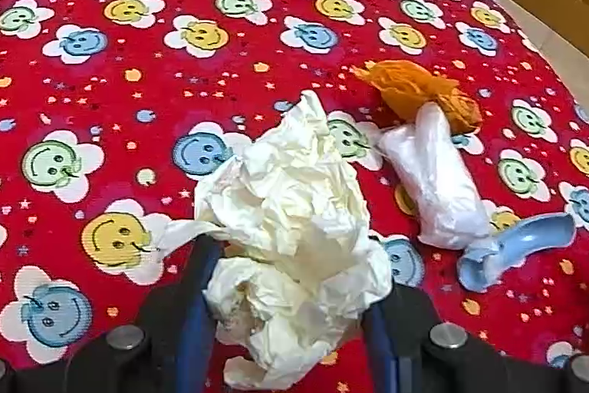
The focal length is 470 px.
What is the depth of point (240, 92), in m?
0.253
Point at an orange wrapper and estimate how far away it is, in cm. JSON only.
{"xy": [403, 81], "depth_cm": 22.7}
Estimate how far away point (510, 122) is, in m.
0.290
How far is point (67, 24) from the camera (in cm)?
26.3
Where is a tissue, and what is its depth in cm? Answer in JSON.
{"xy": [292, 285], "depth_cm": 9.4}
